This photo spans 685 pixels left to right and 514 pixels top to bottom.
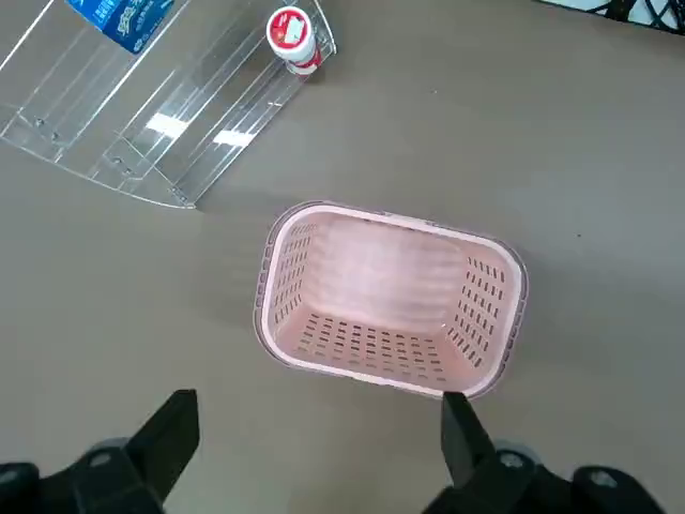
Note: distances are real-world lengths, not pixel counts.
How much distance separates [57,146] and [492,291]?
66.3 centimetres

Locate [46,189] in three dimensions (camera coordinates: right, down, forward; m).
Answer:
(-0.468, -0.116, 0.647)

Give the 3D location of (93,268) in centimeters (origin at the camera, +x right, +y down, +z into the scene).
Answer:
(-40.4, 0.9, 66.4)

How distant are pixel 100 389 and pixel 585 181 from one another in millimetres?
845

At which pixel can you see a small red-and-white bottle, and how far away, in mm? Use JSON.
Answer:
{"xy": [288, 38], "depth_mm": 484}

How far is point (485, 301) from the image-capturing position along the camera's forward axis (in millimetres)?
538

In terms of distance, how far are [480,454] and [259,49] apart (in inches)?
24.68

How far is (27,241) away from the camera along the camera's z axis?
662mm

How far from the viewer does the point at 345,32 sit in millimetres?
592

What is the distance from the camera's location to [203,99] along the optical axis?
0.612 meters

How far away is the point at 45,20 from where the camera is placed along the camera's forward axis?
60.4cm

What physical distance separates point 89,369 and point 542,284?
0.750 m

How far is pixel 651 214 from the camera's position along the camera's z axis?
0.614 m

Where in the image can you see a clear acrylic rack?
[139,117]

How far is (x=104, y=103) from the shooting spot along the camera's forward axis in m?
0.611

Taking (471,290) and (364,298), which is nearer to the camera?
(471,290)

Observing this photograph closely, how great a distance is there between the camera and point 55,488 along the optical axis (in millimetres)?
95

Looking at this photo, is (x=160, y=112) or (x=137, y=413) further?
(x=137, y=413)

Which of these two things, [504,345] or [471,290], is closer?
[504,345]
